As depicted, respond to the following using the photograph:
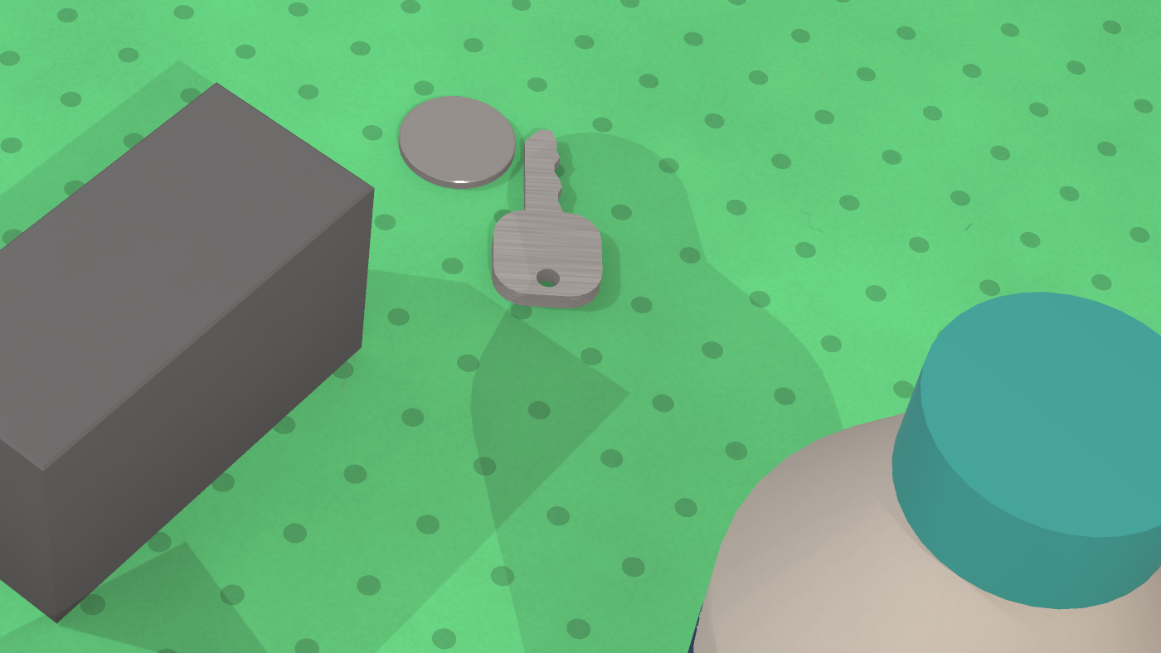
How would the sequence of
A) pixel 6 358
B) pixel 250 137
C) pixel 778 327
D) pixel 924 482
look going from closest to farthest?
pixel 924 482 → pixel 6 358 → pixel 250 137 → pixel 778 327

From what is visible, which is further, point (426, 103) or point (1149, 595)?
point (426, 103)

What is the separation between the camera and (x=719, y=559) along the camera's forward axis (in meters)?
0.277

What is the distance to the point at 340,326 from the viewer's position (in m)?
0.395

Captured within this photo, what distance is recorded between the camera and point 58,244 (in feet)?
1.186

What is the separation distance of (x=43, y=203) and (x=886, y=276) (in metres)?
0.146

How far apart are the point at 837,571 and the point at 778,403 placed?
0.504ft

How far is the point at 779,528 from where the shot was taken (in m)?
0.270

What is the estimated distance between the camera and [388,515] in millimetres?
388

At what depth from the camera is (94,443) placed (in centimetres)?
34.5

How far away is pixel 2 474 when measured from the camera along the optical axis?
347 millimetres

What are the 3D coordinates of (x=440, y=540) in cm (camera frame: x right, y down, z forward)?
(-2.2, 3.4, 38.6)

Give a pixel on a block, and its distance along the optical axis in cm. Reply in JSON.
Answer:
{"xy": [166, 334], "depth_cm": 35.4}

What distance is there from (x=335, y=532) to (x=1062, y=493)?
0.171 metres

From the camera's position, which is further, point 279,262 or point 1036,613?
point 279,262

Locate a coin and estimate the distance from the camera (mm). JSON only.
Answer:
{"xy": [457, 142], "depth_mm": 436}

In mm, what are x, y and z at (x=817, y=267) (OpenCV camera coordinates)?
(41, -10, 431)

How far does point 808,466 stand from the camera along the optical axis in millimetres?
275

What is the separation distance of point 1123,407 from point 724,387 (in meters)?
0.170
